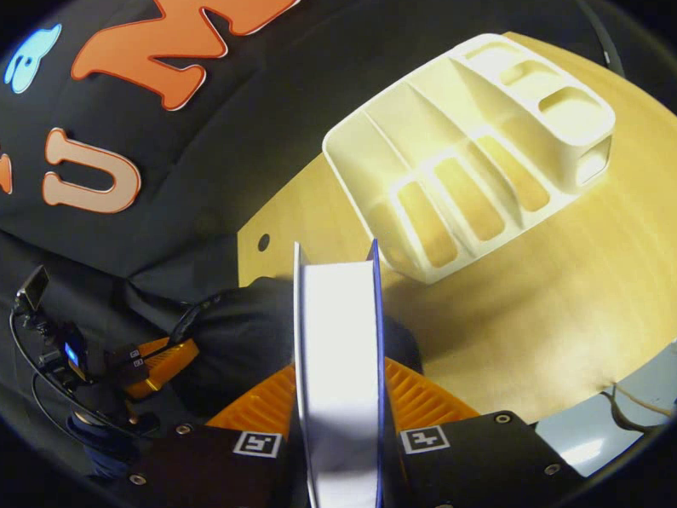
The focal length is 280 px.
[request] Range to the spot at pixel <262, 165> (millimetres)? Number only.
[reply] 638
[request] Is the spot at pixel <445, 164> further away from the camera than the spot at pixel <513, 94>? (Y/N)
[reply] Y
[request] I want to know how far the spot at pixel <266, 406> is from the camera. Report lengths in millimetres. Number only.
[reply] 92
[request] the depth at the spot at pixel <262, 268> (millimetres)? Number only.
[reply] 707
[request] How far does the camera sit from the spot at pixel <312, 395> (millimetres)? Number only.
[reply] 103
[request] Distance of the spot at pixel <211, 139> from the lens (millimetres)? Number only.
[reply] 503
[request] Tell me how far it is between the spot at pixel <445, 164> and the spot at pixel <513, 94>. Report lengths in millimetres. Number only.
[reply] 219
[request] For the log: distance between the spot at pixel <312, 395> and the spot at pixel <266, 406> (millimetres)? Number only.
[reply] 21
